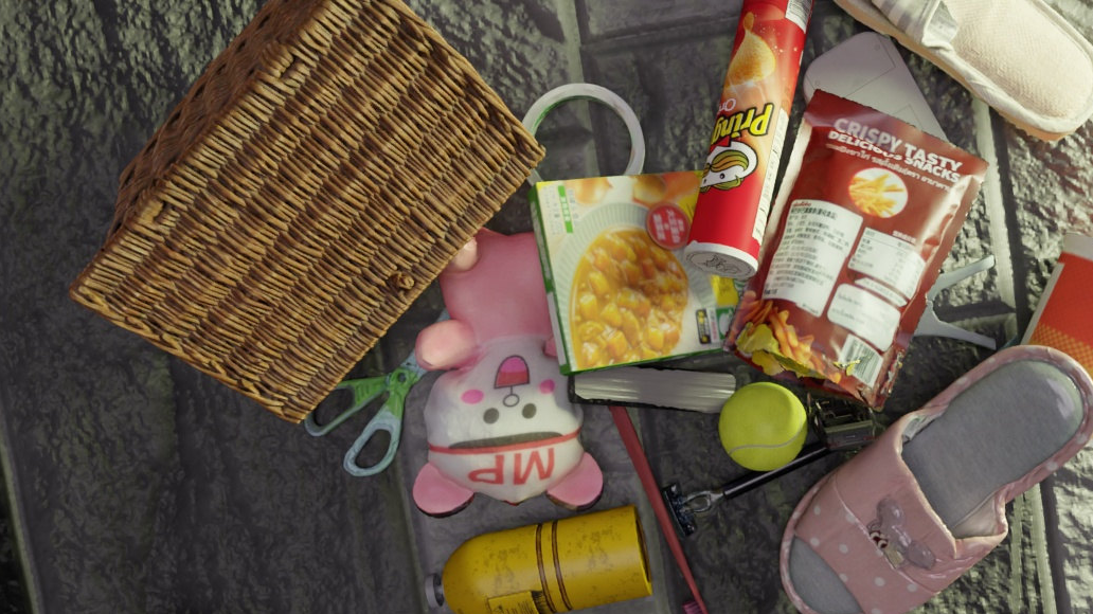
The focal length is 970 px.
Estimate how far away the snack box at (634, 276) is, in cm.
69.0
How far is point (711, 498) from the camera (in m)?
0.730
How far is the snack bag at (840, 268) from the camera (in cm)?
68.0
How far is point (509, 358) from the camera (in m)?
0.665
